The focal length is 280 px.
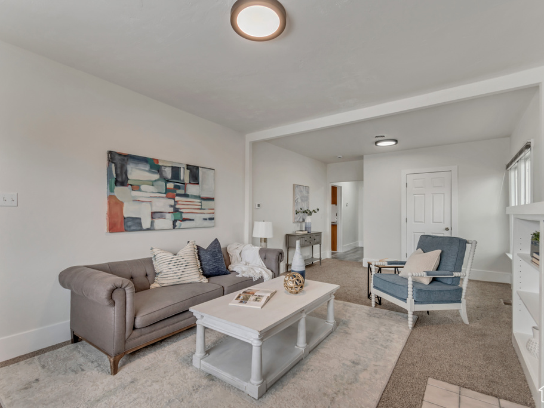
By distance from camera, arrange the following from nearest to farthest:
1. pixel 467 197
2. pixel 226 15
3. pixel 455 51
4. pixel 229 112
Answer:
pixel 226 15, pixel 455 51, pixel 229 112, pixel 467 197

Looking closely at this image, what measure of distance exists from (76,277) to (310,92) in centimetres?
281

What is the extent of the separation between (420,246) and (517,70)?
2019mm

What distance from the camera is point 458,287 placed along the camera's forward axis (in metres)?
2.94

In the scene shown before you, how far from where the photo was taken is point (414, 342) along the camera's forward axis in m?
2.56

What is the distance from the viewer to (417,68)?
8.27 feet

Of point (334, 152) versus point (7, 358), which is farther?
point (334, 152)

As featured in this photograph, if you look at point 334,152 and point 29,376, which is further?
point 334,152

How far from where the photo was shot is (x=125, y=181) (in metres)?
2.82

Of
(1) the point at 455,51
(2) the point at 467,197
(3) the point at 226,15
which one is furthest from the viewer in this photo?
(2) the point at 467,197

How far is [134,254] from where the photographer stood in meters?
2.93

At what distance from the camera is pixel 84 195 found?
100 inches

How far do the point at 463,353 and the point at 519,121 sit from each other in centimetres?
332

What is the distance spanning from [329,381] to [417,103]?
2864 mm

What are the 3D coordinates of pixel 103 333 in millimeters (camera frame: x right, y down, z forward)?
(-1256, 956, 1980)

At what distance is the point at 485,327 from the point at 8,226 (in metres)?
4.47

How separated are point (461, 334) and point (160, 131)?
3831 millimetres

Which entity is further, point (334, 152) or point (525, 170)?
point (334, 152)

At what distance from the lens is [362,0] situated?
1.71 m

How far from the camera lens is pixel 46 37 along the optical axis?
6.69 feet

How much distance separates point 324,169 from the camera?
23.2 feet

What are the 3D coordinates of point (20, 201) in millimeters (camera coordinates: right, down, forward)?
(-2075, -20, 2162)

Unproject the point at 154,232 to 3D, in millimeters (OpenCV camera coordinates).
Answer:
(-1362, 323, 3107)
